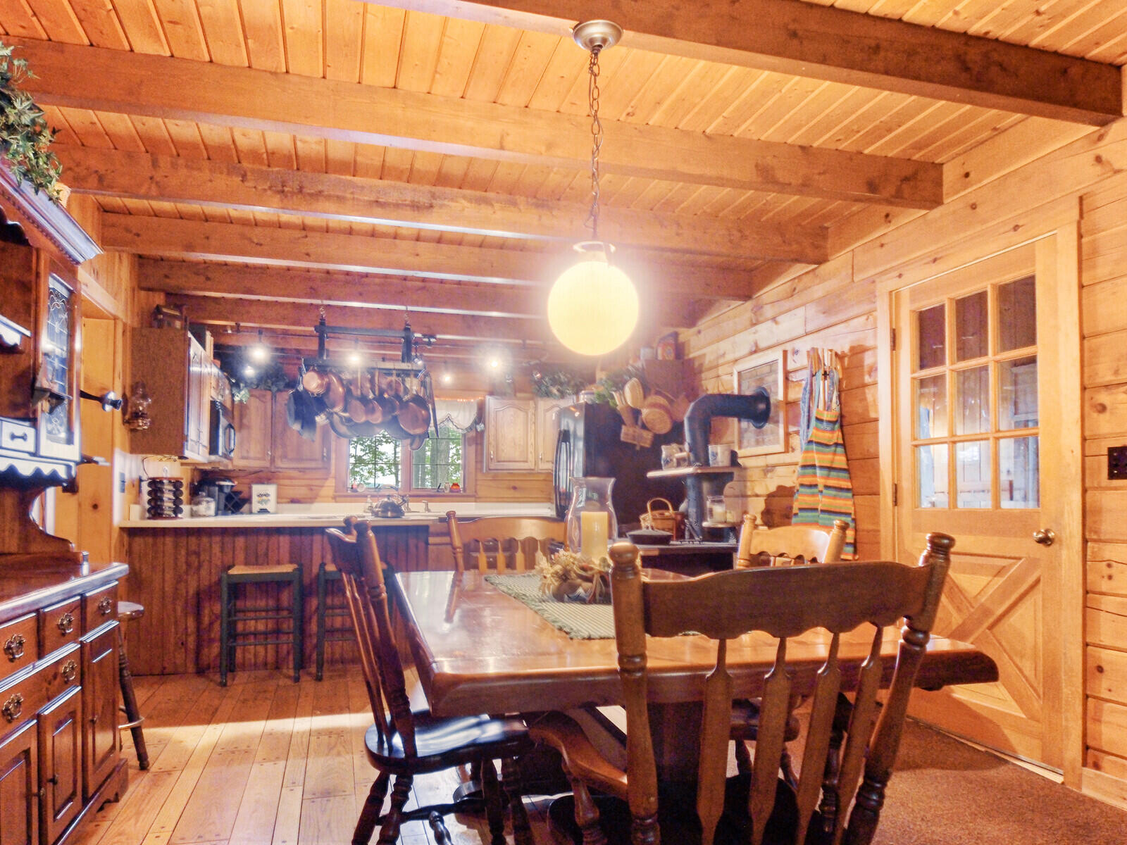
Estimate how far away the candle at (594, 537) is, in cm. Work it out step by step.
Edge pixels: (596, 510), (596, 563)
Actual size ≈ 16.1 cm
Apparent size = 563 - 510 = 53 px
Focal length ≈ 720 px
Depth = focal length * actual size / apparent size = 720 * 16.1 / 53 = 218.7 cm
